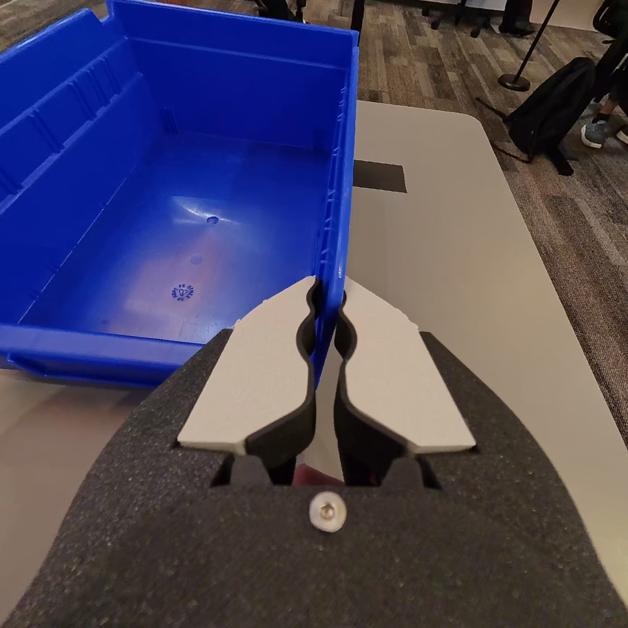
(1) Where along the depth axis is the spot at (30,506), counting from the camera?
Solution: 155 millimetres
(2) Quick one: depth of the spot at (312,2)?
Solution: 2919 millimetres
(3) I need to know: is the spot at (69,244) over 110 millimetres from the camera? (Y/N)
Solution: Y
